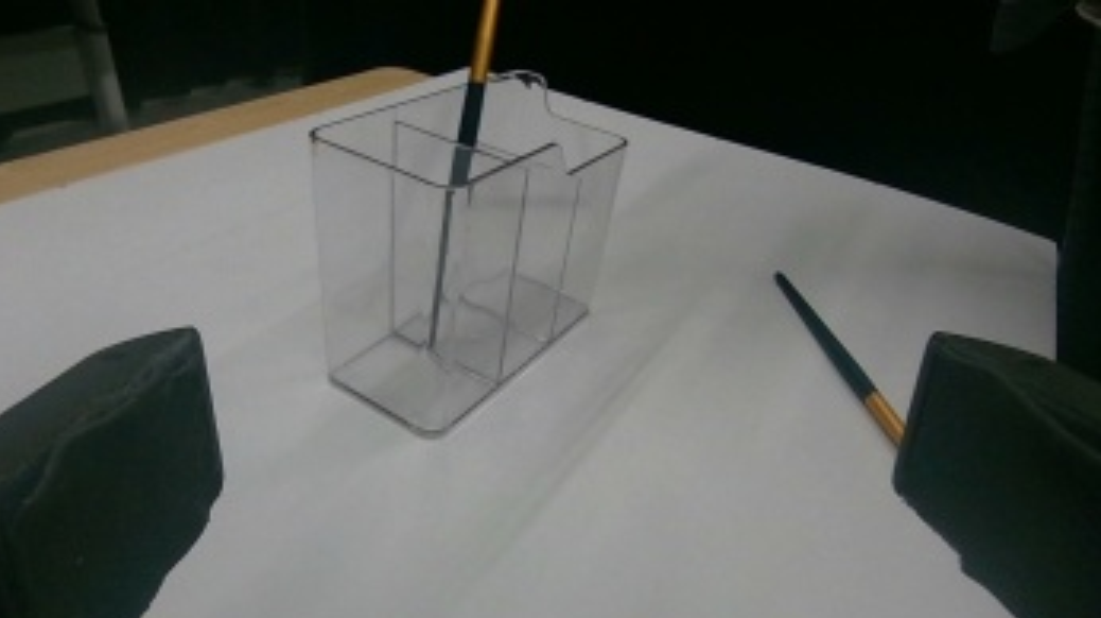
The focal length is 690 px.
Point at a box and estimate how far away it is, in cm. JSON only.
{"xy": [472, 259], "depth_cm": 22.6}
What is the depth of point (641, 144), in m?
0.567
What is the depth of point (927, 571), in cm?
23.7
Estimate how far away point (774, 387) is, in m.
0.315
